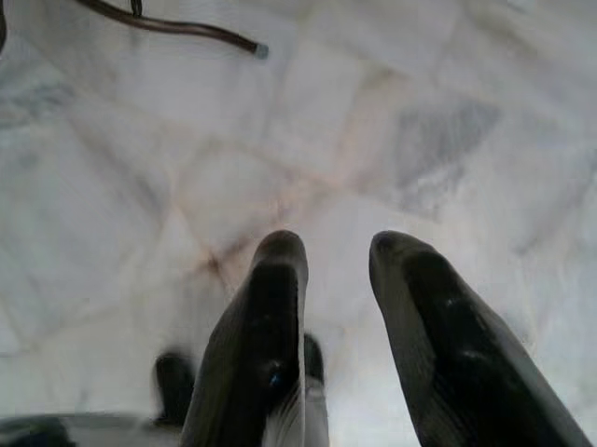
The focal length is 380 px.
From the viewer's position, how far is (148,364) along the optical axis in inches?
26.02

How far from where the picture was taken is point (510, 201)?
2.188 feet

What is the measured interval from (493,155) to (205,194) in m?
0.538

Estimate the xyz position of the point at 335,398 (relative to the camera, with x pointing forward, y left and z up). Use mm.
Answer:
(630, -61, -301)

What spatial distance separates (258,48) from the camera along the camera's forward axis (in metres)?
0.777

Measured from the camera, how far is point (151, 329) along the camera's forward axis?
671mm

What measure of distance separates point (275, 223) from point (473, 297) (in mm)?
624

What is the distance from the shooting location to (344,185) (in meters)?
0.694

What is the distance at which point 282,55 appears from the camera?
78.4 cm

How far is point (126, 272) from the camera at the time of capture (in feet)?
2.301

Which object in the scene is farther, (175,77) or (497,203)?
(175,77)

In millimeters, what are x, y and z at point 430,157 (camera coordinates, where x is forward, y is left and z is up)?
(692, -241, 112)

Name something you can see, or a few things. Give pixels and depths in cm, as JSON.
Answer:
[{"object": "floor", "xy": [448, 112], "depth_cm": 71.6}]

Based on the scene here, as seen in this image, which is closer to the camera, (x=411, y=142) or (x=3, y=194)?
(x=411, y=142)

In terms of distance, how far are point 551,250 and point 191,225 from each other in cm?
63.8

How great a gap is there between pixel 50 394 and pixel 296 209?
555 mm

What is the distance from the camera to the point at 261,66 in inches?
30.74
